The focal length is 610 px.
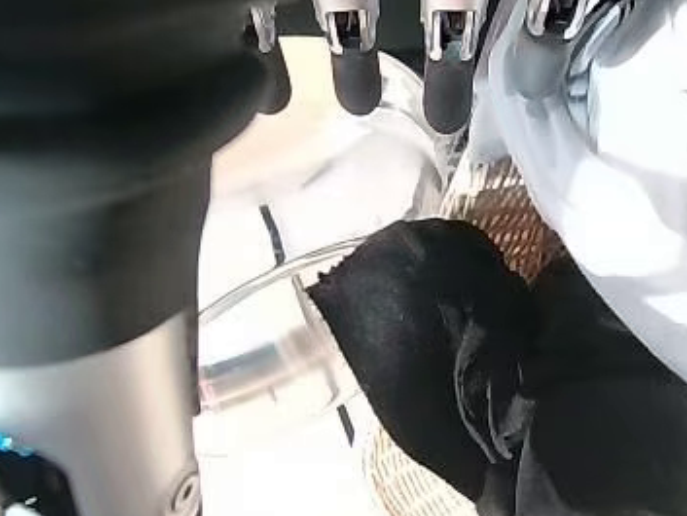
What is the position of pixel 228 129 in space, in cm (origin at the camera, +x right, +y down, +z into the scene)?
(-1.2, -1.4, 6.5)

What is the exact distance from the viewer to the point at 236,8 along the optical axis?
0.06 m

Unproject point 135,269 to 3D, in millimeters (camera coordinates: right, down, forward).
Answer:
(-23, 1, 70)

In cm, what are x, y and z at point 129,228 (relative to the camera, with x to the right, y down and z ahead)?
(-2.3, -0.3, 6.6)

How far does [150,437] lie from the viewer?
9.0 centimetres

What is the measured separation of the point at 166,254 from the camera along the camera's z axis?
7.2cm

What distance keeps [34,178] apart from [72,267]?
0.040ft

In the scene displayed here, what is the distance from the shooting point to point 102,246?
0.07 meters

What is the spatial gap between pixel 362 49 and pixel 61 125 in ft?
0.39

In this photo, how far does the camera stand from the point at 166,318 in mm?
78

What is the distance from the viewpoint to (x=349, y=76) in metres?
0.17

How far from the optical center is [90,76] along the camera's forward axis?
0.178ft

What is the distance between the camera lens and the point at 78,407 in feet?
0.27

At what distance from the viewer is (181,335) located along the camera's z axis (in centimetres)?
8.3
